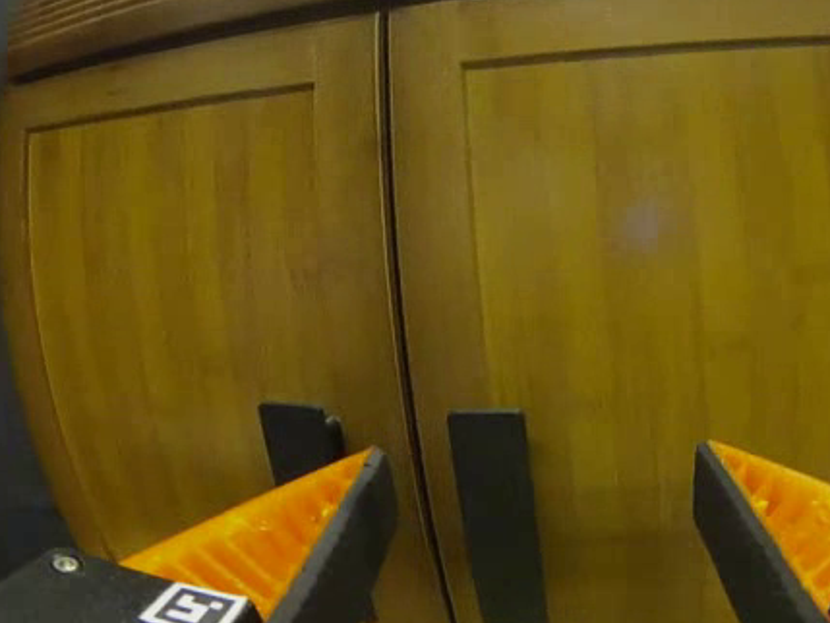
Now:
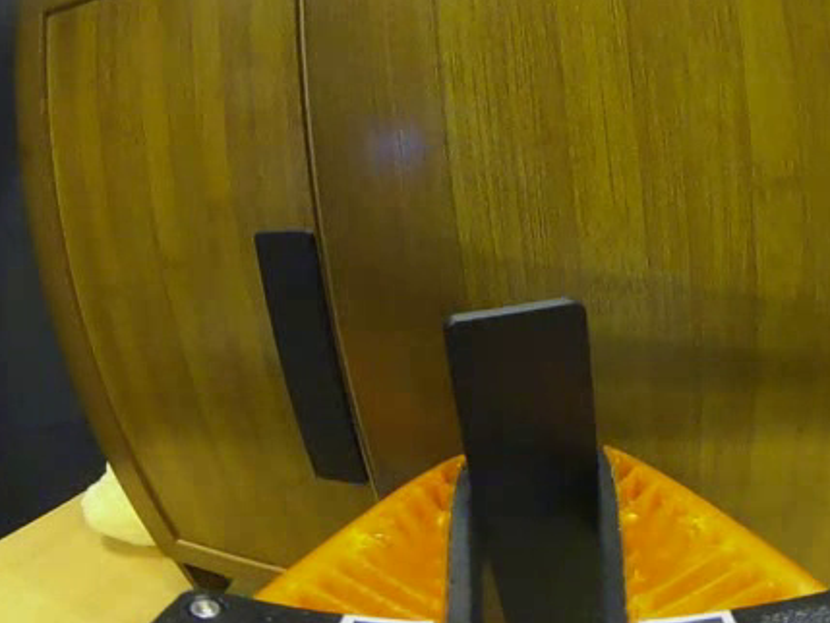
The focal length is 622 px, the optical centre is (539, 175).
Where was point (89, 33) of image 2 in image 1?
[73, 159]
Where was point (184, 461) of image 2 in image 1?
hidden
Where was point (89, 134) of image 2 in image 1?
[75, 266]
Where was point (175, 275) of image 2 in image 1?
[165, 422]
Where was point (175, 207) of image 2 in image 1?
[166, 356]
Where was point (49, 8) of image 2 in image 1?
[30, 125]
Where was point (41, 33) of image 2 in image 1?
[22, 150]
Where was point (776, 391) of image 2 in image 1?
hidden
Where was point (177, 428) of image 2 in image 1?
hidden
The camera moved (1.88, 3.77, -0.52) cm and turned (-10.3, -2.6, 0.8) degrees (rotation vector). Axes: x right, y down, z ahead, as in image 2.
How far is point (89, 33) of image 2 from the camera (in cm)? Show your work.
In image 1: (73, 159)
Lens distortion: too large to triangulate
Depth by eye ~ 29.2 cm
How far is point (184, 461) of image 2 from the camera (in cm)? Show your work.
In image 1: hidden, so can't triangulate
Depth by eye ~ 32.5 cm
